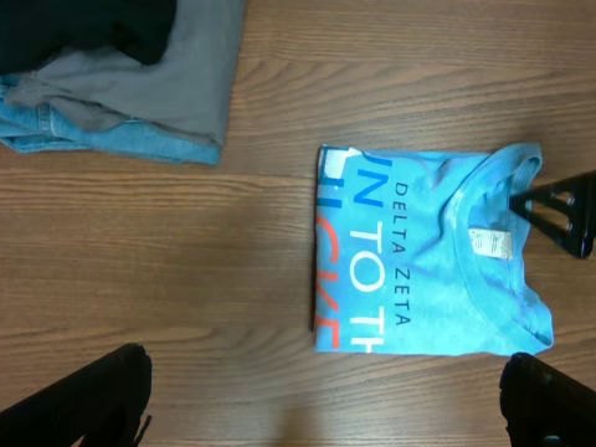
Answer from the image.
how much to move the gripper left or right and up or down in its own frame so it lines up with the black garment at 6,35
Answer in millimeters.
left 245 millimeters, then up 68 millimeters
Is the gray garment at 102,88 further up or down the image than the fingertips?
up
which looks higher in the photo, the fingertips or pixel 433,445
the fingertips
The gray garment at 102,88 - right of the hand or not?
no
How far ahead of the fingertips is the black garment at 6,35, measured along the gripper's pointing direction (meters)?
0.264 meters
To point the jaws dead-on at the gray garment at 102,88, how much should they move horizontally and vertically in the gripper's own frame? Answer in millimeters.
left 196 millimeters, then up 25 millimeters
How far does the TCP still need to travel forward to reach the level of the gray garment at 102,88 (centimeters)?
29.0 centimeters
